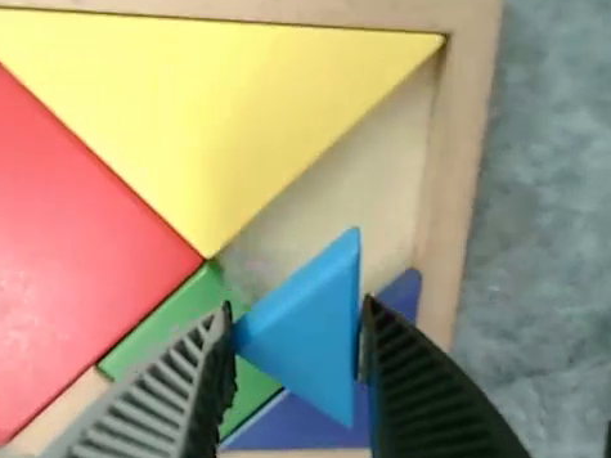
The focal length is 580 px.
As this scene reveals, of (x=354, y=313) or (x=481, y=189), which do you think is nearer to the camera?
(x=354, y=313)

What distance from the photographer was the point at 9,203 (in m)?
0.132

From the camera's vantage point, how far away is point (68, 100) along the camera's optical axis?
0.128 metres

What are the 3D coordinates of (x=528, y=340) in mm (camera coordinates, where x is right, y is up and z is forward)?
(60, -30, 158)

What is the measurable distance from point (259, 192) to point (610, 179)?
89 mm

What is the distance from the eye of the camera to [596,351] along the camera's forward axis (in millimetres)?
160

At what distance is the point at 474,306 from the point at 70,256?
0.103 metres

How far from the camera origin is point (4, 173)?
13.0cm

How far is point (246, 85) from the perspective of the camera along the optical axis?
132 mm

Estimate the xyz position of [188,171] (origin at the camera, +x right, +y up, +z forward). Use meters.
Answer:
(-0.027, 0.013, 0.134)

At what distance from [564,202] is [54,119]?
0.124 metres

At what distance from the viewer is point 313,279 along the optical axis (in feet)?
0.352

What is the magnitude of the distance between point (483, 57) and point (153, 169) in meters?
0.080

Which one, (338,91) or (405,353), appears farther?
(338,91)

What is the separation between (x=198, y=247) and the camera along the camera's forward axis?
5.41 inches

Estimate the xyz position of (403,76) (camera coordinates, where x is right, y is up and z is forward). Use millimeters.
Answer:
(22, 35, 135)

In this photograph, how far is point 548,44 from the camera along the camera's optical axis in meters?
0.141

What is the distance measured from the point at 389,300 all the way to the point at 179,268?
0.172 ft

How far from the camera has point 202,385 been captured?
0.328 feet

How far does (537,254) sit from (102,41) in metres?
0.117

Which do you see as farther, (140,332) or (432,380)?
(140,332)
